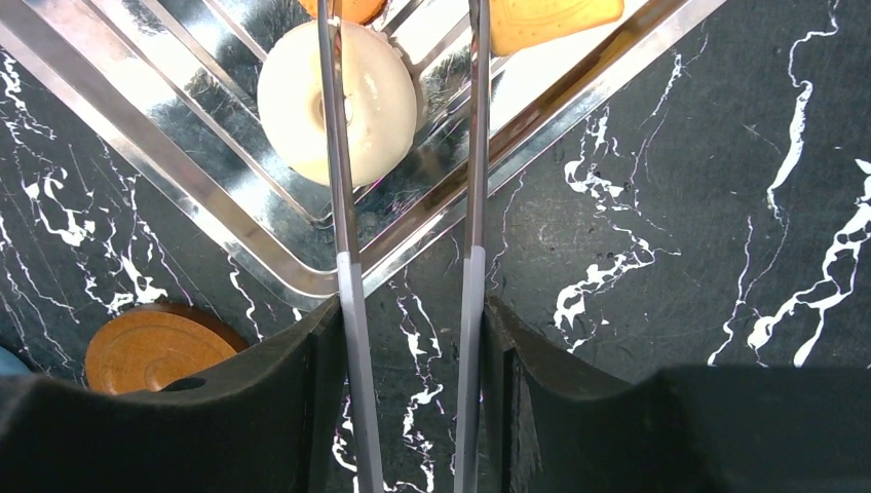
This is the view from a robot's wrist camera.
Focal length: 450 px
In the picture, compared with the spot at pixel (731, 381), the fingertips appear higher.
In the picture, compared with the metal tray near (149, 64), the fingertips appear lower.
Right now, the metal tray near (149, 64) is 0.182 m from the gripper tips.
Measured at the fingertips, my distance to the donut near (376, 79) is 0.092 m.
